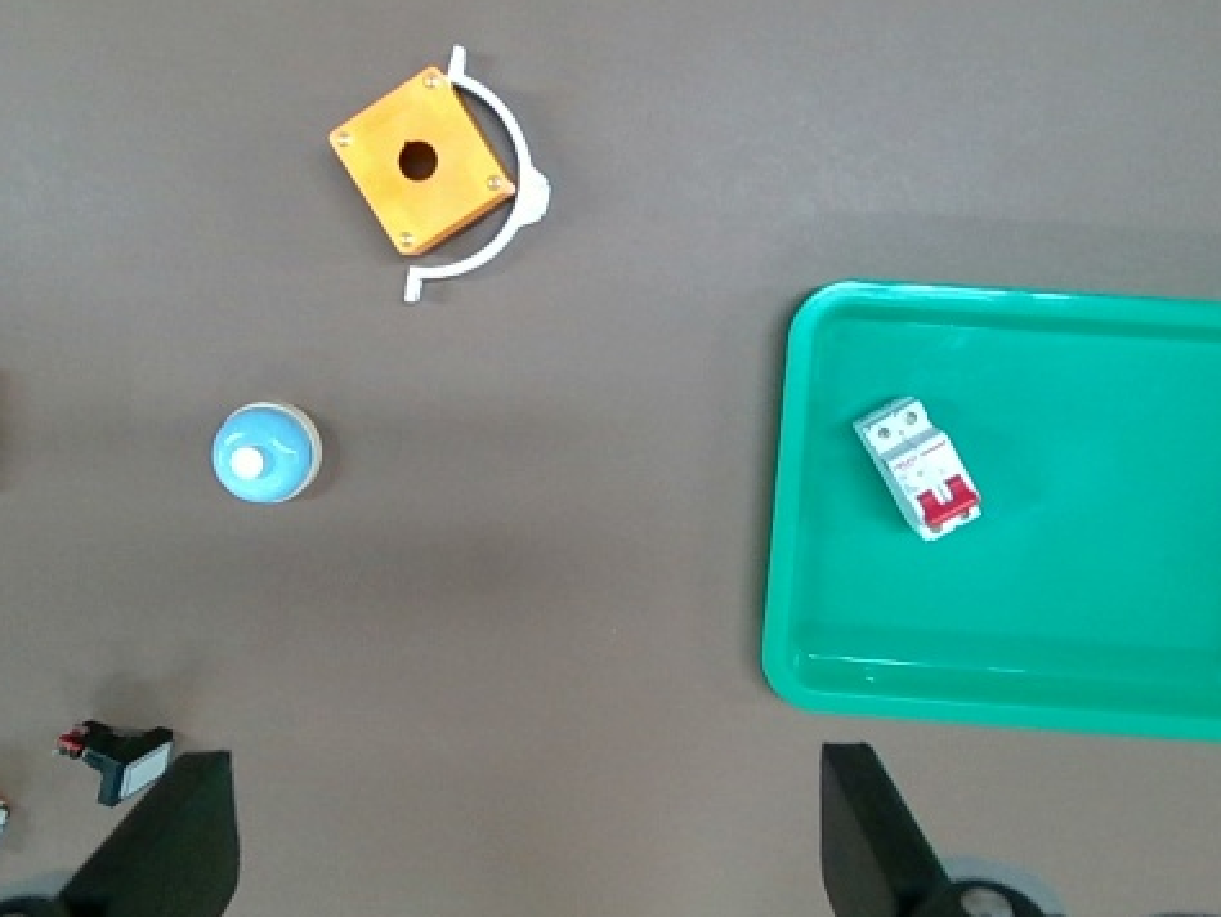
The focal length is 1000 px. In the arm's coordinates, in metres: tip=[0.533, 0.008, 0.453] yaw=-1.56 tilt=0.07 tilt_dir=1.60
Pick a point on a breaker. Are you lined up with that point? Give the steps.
Breaker: at (918, 470)
Spot straight below the gripper: (620, 412)
Gap right in the image ≈ 0.167 m
Gap up in the image ≈ -0.025 m
Image right, in the arm's axes = (cos(yaw), sin(yaw)) = (cos(-1.56), sin(-1.56)) = (0.011, -1.000)
Image up, in the arm's axes = (-sin(yaw), cos(yaw)) = (1.000, 0.011)
Move = gap right × image right + gap up × image up = 0.167 × (0.011, -1.000) + (-0.025) × (1.000, 0.011) = (-0.023, -0.167) m
Target = tip + move = (0.533, 0.008) + (-0.023, -0.167) = (0.510, -0.159) m
Length of the move = √((-0.023)² + (-0.167)²) = 0.169 m
Lined up (within 0.02 m)? 0.169 ≥ 0.02, so no
